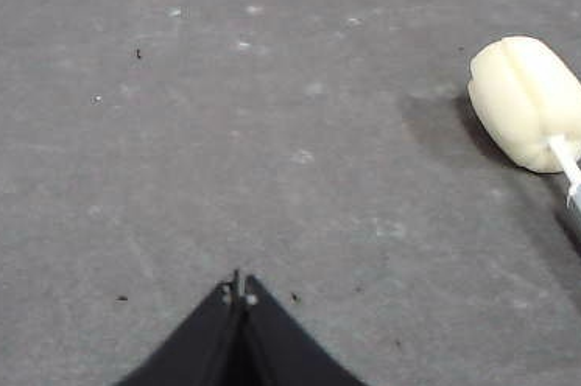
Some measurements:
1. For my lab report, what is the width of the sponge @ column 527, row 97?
5.2 centimeters
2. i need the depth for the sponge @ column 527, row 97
36.3 centimeters
